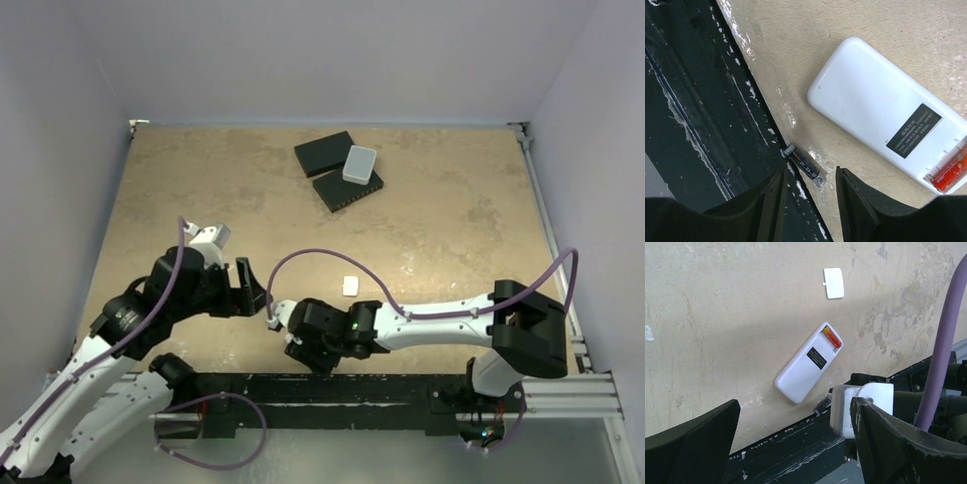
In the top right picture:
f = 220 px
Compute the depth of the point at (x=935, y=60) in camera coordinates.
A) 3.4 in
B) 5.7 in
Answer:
B
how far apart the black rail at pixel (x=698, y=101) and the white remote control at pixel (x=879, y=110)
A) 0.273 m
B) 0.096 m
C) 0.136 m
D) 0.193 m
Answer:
C
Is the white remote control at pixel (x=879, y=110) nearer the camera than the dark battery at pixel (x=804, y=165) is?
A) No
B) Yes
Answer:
B
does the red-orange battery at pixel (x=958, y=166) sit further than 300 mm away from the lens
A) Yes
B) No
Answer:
B
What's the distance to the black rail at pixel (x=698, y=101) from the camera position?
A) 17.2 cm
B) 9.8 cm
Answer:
A
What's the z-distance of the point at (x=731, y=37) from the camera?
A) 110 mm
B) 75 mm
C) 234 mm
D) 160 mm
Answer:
D
